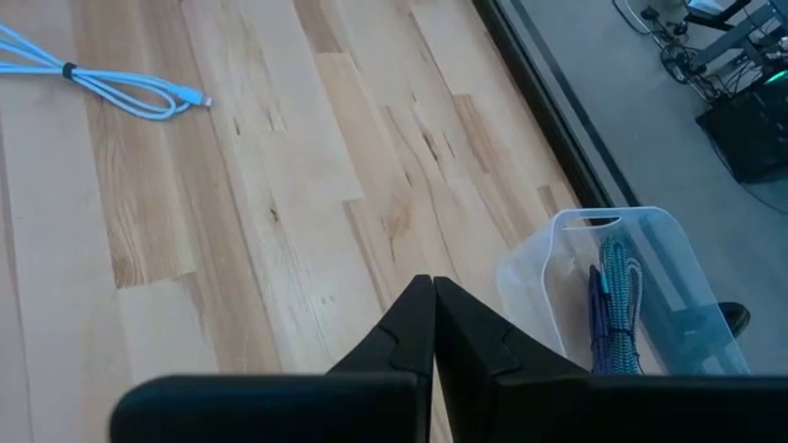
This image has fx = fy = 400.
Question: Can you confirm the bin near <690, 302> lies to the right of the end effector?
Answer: Yes.

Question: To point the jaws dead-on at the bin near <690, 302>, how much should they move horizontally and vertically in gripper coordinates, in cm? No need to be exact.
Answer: Right 24 cm; down 12 cm.

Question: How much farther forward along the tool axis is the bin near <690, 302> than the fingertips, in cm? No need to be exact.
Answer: 19 cm.

